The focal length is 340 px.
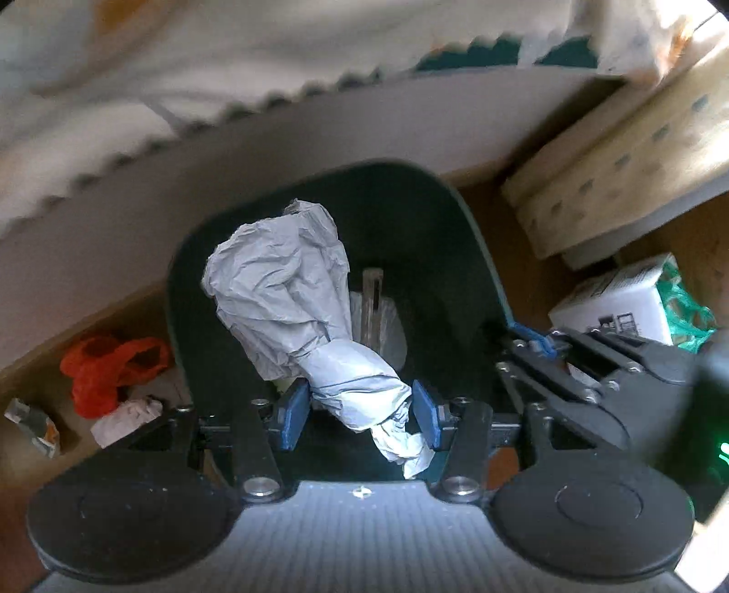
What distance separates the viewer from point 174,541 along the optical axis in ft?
0.127

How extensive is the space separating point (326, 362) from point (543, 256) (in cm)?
64.3

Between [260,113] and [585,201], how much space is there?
1.758 feet

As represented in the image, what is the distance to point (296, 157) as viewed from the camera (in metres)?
0.299

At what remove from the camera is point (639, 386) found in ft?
0.404

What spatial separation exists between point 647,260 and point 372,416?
742 millimetres

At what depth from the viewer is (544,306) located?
630 mm

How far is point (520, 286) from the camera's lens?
620 mm

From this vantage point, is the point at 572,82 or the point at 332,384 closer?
the point at 332,384

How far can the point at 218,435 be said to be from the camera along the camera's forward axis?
0.086 metres

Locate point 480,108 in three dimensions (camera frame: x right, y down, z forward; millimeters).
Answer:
(147, -238, 357)

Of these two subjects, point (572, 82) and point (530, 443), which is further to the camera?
point (572, 82)

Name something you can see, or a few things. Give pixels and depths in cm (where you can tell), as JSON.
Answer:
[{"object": "dark green trash bin", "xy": [474, 256], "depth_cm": 24.4}, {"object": "white crumpled tissue", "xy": [128, 418], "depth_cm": 36.7}, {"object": "red plastic bag", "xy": [110, 370]}, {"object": "crumpled grey bag", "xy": [292, 283]}, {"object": "small packet", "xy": [34, 427]}]

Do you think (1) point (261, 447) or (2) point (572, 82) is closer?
(1) point (261, 447)

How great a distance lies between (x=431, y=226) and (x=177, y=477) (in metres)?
0.275

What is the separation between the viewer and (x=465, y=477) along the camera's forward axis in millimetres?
60

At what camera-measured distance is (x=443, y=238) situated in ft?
0.935

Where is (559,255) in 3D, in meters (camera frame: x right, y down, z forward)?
(0.449, -0.102, 0.678)
